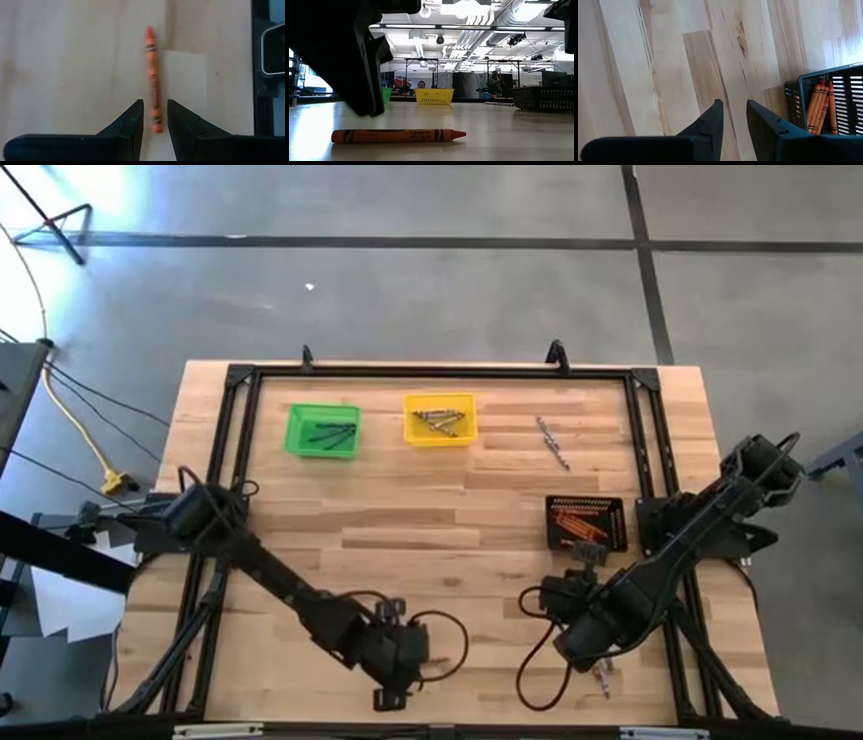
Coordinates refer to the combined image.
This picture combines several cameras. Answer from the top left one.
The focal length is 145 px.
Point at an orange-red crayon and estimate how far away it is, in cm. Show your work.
Position in the image: (152, 76)
Edge pixels: (150, 26), (158, 133)
Size in the image = √((158 - 150)² + (133 - 26)²) = 107 px
Real size ≈ 9.3 cm
Depth = focal length × real size / size in the image = 145 × 9.3 / 107 = 12.6 cm
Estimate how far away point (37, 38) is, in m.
0.117
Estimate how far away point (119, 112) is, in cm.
12.2
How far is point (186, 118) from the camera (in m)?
0.074
